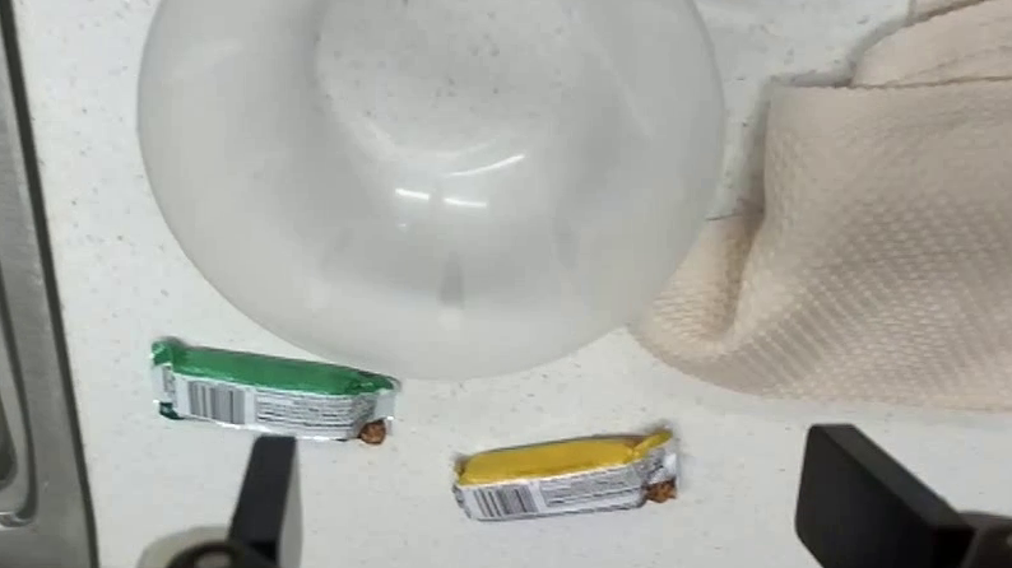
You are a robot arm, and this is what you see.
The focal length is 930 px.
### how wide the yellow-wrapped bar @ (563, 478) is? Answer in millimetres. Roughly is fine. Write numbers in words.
forty-two millimetres

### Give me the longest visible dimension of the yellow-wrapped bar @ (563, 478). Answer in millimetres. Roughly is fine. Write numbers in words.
one hundred twenty-one millimetres

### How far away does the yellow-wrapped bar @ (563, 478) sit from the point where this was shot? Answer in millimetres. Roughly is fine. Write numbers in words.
five hundred one millimetres

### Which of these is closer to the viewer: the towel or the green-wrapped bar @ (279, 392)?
the towel

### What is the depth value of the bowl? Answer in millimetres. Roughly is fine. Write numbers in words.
four hundred twenty-three millimetres

